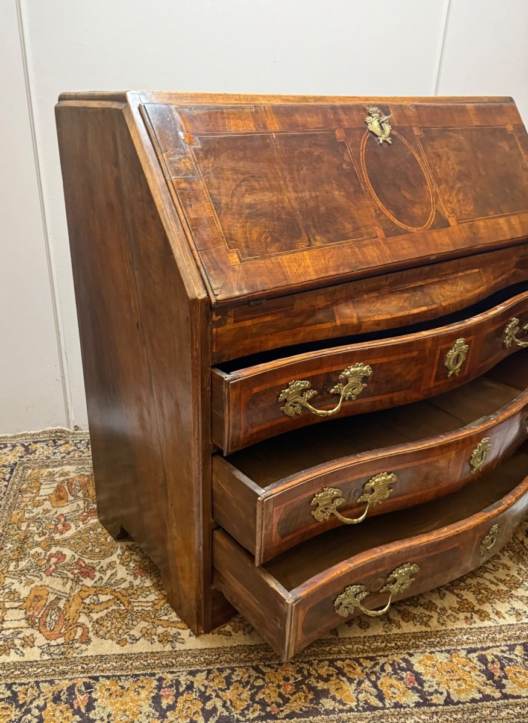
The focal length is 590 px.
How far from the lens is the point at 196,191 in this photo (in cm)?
94

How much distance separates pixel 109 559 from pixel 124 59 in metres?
1.28

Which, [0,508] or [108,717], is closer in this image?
[108,717]

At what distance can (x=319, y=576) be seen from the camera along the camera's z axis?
3.32ft

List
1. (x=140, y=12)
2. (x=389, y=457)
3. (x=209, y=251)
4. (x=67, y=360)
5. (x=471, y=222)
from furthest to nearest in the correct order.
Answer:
(x=67, y=360) → (x=140, y=12) → (x=471, y=222) → (x=389, y=457) → (x=209, y=251)

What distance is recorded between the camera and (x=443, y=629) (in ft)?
4.18

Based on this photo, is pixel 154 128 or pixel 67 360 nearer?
pixel 154 128

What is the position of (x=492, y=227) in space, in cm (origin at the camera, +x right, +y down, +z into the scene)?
(50, -29, 129)

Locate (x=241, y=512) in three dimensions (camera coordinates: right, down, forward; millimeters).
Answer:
(-38, 253, 989)

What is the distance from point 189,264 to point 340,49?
1180mm

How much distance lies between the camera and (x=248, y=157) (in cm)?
101

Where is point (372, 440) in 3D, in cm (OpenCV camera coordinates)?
(23, 17, 123)

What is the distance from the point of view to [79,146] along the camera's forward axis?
1.12 meters

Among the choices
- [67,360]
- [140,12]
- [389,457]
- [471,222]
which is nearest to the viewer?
[389,457]

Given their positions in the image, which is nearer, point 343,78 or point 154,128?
point 154,128

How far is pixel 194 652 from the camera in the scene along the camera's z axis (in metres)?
1.20

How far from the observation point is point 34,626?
1.25 meters

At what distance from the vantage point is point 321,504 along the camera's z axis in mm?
1022

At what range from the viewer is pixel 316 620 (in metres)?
1.03

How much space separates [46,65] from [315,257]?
100 cm

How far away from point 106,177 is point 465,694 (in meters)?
1.18

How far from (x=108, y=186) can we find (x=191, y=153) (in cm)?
19

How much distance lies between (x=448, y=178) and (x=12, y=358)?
1331 millimetres
